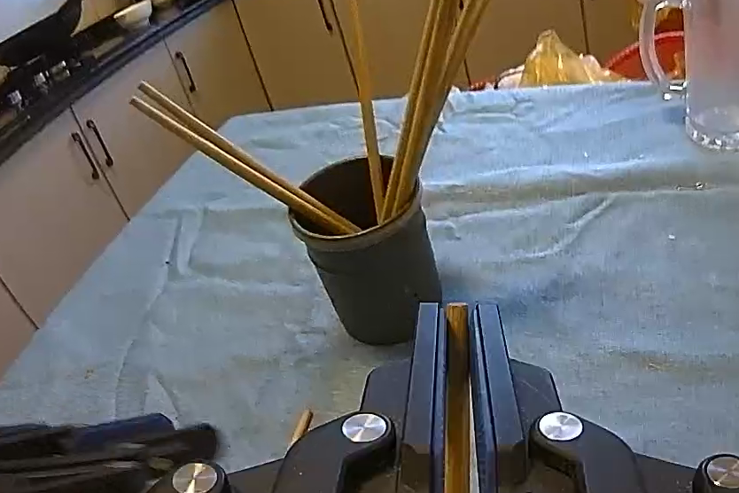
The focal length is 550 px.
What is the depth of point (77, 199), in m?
1.042
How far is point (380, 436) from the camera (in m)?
0.073
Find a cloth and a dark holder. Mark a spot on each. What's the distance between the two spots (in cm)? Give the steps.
Cloth: at (696, 299), depth ≈ 32.2 cm
Dark holder: at (376, 275), depth ≈ 31.3 cm
Difference in the image plane ≈ 20.4 cm
Depth difference = 32.2 - 31.3 = 0.9 cm
Distance = sqrt(difference in the image plane^2 + depth difference^2) = sqrt(20.4^2 + 0.9^2) = 20.4 cm
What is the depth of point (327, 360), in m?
0.344
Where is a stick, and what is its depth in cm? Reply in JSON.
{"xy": [366, 114], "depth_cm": 34.5}
